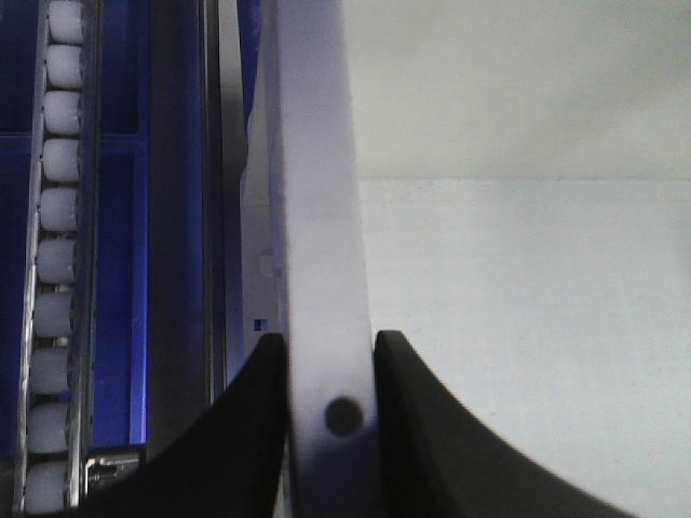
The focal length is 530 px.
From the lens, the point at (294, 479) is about 92 millimeters away.
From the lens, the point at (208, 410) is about 82 millimeters away.
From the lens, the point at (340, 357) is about 95 millimeters away.
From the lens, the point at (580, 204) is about 355 millimeters away.
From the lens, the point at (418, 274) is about 349 millimeters away.
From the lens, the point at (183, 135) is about 360 millimeters away.
